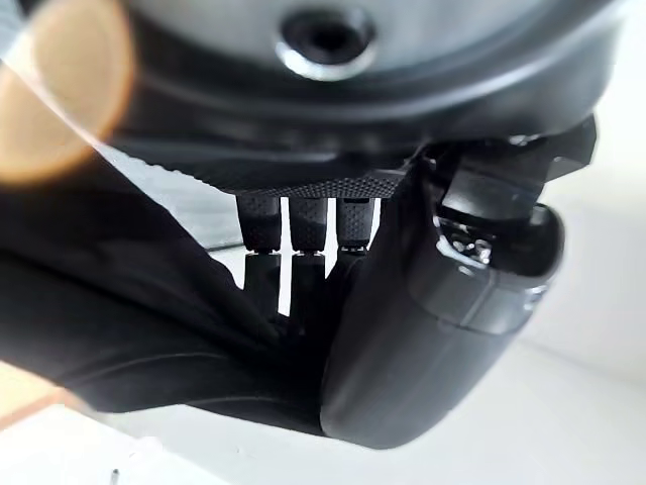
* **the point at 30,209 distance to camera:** 3.9 in.
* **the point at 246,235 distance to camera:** 5.6 in.
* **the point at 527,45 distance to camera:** 1.7 in.
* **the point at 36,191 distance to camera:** 4.1 in.
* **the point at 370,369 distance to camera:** 3.1 in.
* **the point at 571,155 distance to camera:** 2.4 in.
